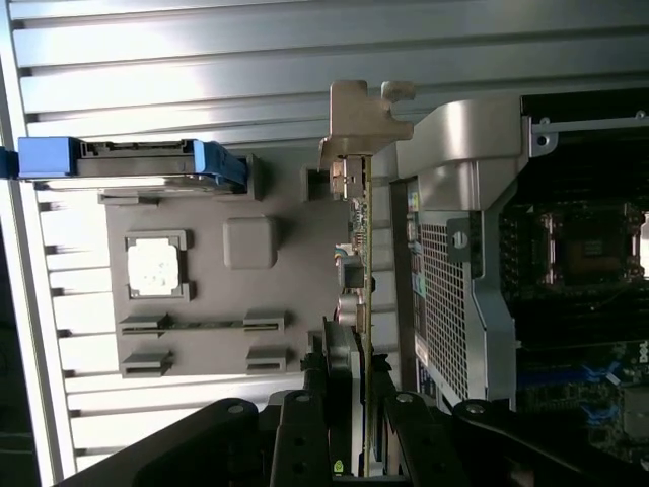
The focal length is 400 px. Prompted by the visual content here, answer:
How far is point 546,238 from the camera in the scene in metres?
0.35

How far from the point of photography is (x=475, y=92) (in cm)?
36.0

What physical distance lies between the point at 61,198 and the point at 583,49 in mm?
495

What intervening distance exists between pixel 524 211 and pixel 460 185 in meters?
0.17

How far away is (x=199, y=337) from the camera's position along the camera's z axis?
37.1 cm

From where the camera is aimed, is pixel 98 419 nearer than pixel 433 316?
No

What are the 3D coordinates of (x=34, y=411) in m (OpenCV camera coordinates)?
(-0.281, 0.158, 0.384)

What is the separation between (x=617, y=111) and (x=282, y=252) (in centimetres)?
26.1

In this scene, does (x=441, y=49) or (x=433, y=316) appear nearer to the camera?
(x=433, y=316)

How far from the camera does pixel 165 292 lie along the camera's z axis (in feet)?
1.16

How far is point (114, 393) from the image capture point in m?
0.38

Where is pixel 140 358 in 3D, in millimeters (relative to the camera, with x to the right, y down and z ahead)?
(-165, 99, 357)

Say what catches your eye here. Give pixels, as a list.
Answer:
- gpu (367, 234)

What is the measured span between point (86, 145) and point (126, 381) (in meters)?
0.26

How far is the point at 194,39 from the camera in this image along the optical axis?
353 millimetres

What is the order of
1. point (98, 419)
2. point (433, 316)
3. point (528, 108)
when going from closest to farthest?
point (528, 108) → point (433, 316) → point (98, 419)

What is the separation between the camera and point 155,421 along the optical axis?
1.271 ft

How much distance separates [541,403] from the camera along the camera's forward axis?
372 mm
